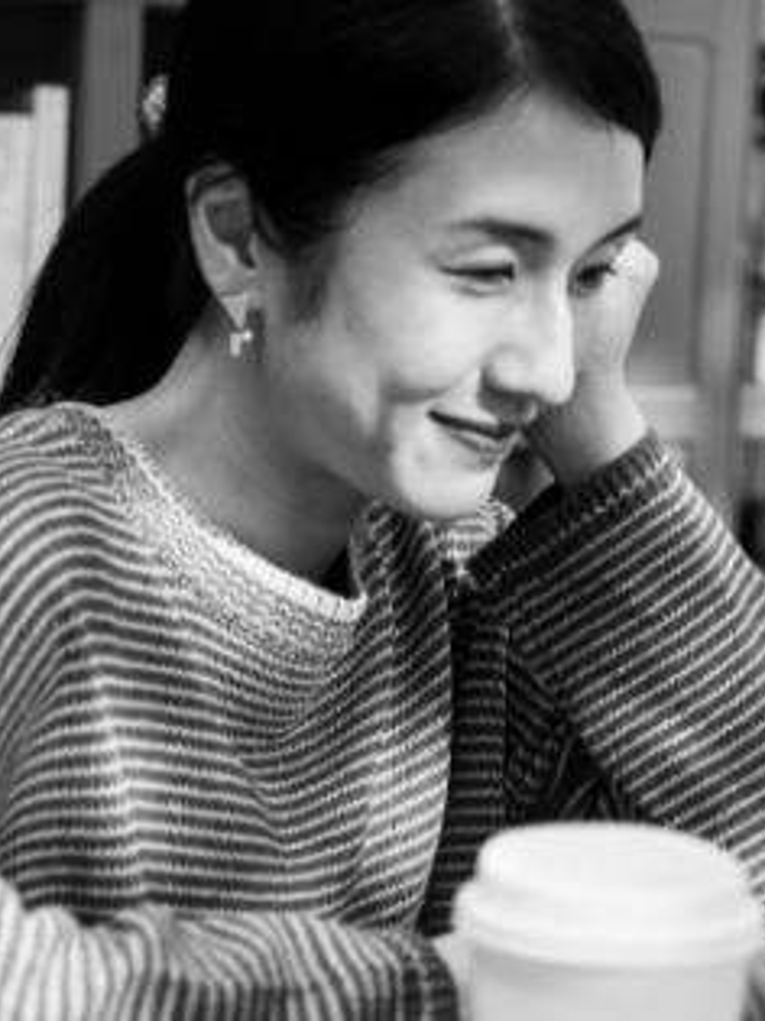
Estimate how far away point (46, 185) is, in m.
2.28
